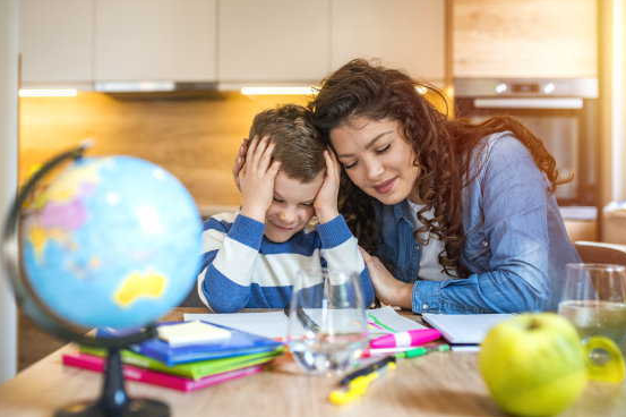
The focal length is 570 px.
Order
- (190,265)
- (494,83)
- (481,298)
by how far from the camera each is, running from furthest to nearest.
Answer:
(494,83)
(481,298)
(190,265)

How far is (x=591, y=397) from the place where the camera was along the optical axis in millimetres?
618

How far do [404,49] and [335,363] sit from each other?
8.49ft

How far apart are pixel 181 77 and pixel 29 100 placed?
111 cm

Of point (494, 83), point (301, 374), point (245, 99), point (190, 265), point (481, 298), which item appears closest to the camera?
point (190, 265)

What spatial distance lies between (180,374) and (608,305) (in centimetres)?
53

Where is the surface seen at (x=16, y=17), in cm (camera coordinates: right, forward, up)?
(-57, 109, 37)

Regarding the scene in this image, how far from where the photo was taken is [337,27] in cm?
304

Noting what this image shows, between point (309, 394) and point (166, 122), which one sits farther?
point (166, 122)

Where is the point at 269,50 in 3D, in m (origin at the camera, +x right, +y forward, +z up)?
(-0.23, 3.05, 0.84)

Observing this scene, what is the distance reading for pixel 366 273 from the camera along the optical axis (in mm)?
1293

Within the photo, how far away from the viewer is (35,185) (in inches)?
21.2

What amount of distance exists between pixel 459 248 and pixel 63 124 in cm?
286

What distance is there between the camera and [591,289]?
0.72 metres

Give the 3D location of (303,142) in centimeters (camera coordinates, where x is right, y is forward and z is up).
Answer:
(-2, 137, 16)

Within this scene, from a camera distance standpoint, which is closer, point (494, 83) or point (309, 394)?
point (309, 394)

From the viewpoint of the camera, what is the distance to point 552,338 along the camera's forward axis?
0.54 m

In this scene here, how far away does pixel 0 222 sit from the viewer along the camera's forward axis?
1067 mm

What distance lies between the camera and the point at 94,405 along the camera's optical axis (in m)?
0.54

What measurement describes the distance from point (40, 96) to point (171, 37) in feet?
3.39

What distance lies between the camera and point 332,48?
3.04 meters

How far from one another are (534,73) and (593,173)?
0.58 metres

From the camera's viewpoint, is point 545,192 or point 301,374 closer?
point 301,374
